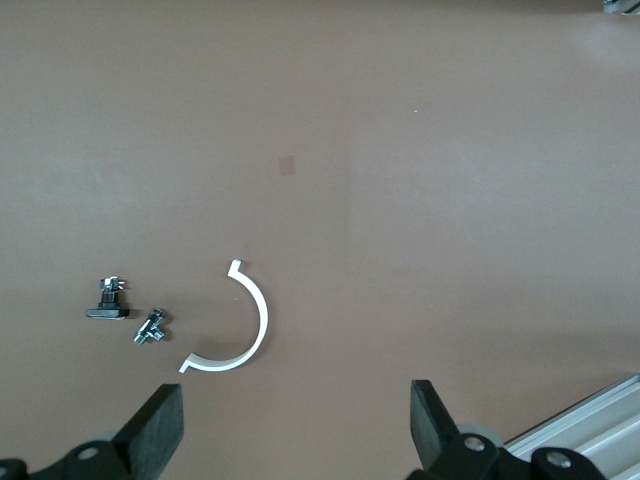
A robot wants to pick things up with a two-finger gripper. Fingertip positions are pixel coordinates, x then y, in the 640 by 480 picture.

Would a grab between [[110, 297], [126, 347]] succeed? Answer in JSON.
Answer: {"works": false, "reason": "finger_hits_object"}

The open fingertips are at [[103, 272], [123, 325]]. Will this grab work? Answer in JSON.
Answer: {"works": true}

